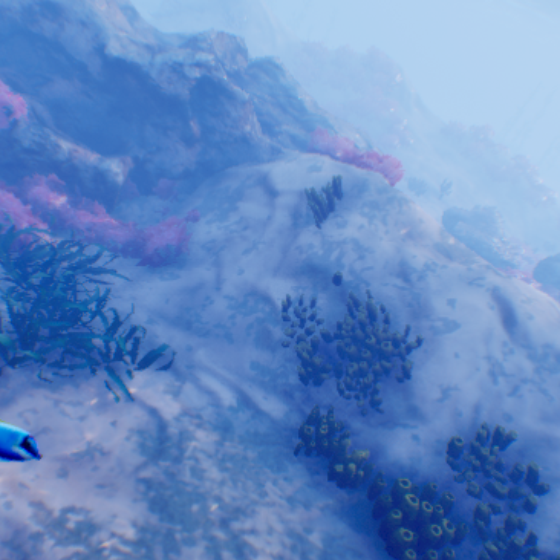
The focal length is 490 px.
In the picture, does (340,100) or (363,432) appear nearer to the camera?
(363,432)

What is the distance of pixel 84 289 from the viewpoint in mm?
9608

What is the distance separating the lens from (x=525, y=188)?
1176 inches

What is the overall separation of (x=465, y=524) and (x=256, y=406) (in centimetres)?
360

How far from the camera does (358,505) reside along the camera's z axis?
701 cm

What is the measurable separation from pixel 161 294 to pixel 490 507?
6.89 m

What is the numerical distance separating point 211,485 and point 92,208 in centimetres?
712

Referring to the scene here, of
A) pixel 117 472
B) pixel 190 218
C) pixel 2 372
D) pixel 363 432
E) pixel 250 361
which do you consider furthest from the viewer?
pixel 190 218

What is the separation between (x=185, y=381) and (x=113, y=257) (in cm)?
377

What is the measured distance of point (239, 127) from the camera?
41.6 feet

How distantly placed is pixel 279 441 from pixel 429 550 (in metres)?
2.67

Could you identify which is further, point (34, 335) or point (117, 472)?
point (34, 335)

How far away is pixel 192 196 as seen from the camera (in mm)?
12305

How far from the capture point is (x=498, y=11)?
209 ft

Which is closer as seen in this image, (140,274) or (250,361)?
(250,361)

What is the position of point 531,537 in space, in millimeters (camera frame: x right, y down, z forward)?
(3300, 3390, 6440)

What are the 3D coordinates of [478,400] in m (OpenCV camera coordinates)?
(3.28, 2.00, 8.15)

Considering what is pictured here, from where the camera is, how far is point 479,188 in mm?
28626

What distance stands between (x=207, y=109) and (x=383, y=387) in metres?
8.12

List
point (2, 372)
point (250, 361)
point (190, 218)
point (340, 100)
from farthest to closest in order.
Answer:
point (340, 100)
point (190, 218)
point (250, 361)
point (2, 372)

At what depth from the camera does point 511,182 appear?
29685 millimetres

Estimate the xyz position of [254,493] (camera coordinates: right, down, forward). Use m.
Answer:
(-0.35, 2.93, 6.69)

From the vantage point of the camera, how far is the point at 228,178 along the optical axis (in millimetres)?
12357
